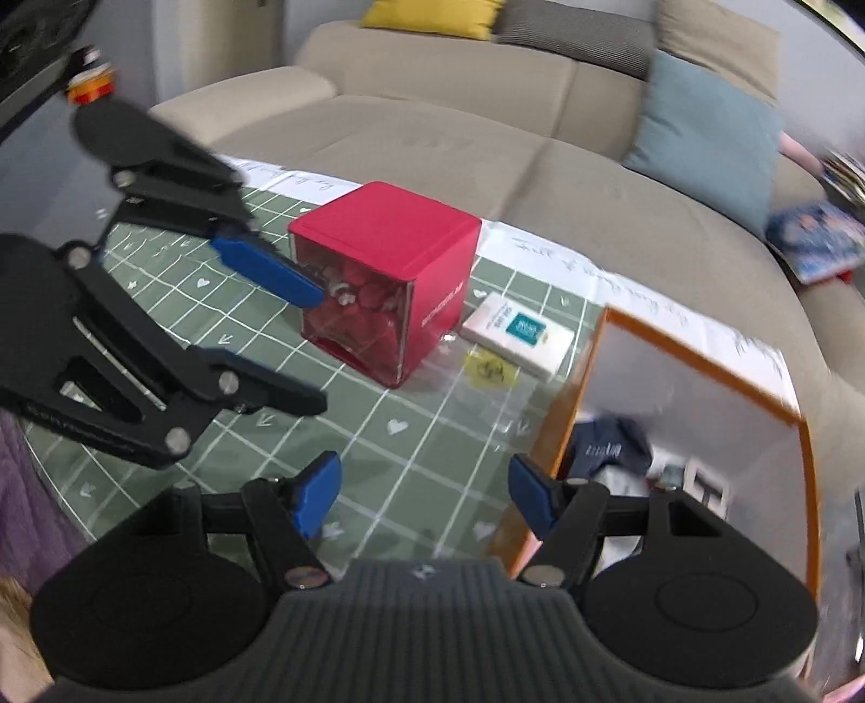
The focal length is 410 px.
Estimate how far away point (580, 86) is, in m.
0.89
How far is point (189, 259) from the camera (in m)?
0.42
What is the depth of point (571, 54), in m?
0.86
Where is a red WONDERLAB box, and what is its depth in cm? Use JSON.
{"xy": [392, 254], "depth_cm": 26.9}
